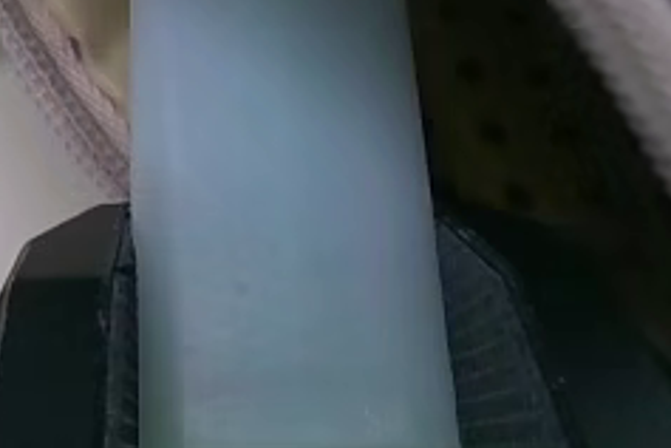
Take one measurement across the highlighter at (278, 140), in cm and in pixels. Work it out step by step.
Real size ~ 2.2 cm
Edge pixels: (131, 147), (423, 134)
Apparent size = sqrt((423 - 131)**2 + (147 - 134)**2) = 292 px
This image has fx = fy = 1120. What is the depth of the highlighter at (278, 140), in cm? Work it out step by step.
Distance = focal length * real size / apparent size = 1120 * 2.2 / 292 = 8.4 cm
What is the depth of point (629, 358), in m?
0.067
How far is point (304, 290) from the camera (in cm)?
8.0
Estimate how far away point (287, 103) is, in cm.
8.5
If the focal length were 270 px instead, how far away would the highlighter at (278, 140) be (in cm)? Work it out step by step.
Distance = focal length * real size / apparent size = 270 * 2.2 / 292 = 2.0 cm
